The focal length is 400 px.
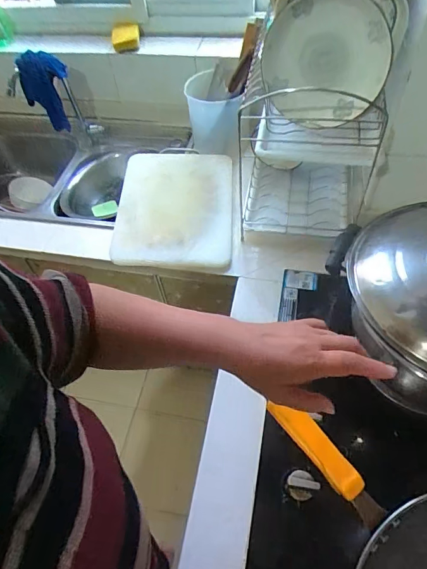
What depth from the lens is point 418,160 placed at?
76.3 cm

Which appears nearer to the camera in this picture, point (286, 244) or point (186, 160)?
point (286, 244)

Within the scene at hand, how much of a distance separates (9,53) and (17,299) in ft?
3.230

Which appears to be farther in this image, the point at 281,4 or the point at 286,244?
the point at 286,244

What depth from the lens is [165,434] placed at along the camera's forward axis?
1421 mm

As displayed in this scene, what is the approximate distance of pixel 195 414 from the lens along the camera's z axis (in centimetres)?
145.2

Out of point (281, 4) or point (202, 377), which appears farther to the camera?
point (202, 377)

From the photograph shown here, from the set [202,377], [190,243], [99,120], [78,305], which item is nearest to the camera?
[78,305]

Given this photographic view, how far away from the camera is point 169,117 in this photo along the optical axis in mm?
1169

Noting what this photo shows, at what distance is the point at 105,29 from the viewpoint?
1039 millimetres

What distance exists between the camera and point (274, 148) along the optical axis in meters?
0.713

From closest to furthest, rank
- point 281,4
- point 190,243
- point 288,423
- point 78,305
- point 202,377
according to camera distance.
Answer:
point 78,305, point 288,423, point 281,4, point 190,243, point 202,377

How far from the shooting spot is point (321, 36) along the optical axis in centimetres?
62.5

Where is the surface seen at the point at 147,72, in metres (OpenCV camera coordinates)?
(-0.185, -0.591, 1.097)

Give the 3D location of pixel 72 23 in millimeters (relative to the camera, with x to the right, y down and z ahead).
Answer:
(-367, -681, 1026)

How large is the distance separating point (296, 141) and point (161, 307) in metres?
0.435

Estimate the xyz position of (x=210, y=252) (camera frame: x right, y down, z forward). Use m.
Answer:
(-0.005, -0.069, 0.857)

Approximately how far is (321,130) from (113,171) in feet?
2.238

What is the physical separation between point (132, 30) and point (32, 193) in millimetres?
595

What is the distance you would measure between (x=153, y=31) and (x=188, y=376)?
112.1cm

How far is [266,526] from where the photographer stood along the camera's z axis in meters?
0.585

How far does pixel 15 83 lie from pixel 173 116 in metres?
0.436

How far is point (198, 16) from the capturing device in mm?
1025
